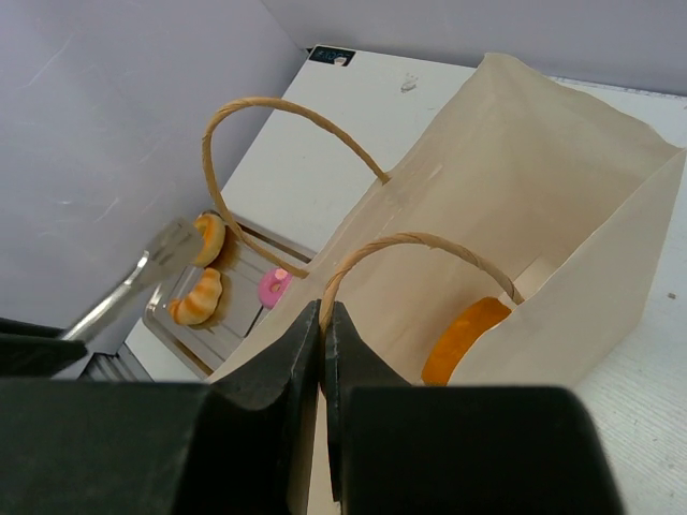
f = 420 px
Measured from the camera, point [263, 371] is 8.3 cm away.
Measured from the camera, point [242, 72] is 80.3 cm away.
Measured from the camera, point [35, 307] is 70.1 cm away.
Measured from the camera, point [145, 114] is 70.8 cm away.
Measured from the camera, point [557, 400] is 3.4 cm away.
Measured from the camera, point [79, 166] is 66.9 cm away.
